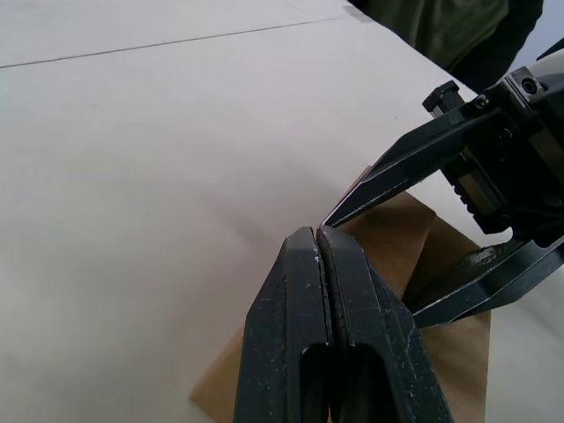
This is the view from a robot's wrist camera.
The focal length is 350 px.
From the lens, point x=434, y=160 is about 121 millimeters away.
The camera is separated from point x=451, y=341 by 120 millimeters.
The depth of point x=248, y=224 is 192 millimeters.
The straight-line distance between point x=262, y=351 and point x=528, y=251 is 101 millimeters.
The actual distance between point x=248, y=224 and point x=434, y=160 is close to 105 millimeters.
